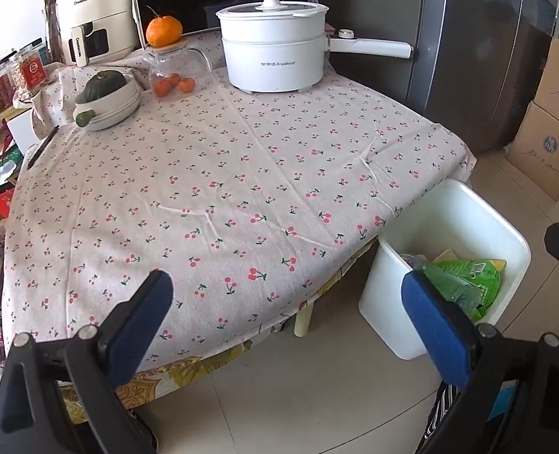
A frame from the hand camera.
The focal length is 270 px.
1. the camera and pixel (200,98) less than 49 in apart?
yes
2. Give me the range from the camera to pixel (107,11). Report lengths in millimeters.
That's 448 mm.
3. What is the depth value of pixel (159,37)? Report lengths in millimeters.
It's roughly 429 mm from the lens.
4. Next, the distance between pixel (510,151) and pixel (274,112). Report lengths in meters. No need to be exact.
That's roughly 1.07 m.
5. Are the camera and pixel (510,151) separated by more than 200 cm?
no
